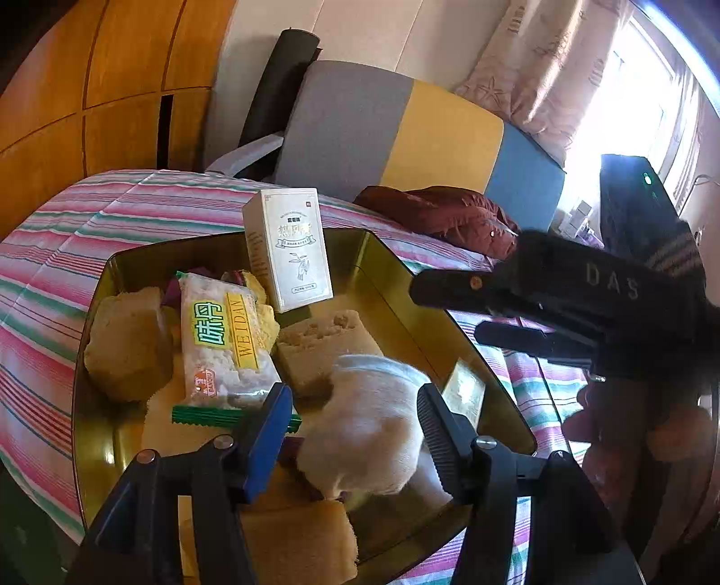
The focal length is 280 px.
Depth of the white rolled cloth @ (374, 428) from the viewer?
116 millimetres
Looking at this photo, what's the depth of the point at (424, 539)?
116 millimetres
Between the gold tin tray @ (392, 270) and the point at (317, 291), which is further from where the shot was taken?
the gold tin tray @ (392, 270)
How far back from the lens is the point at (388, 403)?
128 millimetres
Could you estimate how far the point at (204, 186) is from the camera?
389 millimetres
